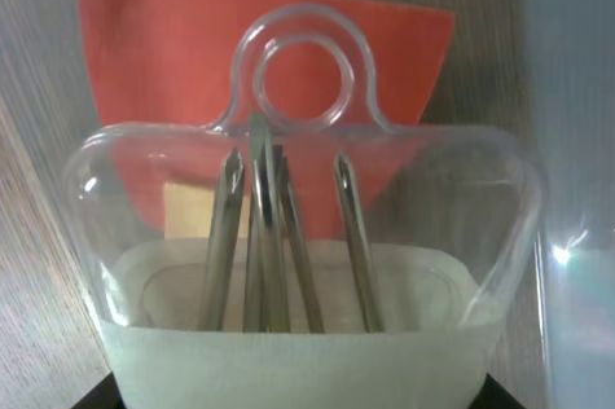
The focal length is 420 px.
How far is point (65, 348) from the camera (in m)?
0.17
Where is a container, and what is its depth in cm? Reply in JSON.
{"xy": [345, 382], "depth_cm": 5.9}
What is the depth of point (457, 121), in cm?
12.8
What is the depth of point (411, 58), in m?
0.12
